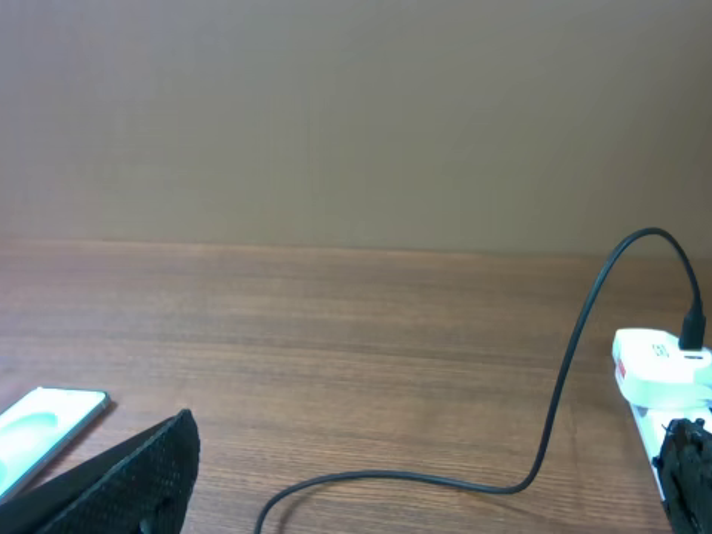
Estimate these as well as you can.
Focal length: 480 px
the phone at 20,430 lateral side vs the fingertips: left
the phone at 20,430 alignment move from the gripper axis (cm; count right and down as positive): -30.1, 18.3
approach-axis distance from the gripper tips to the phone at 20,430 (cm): 19.3
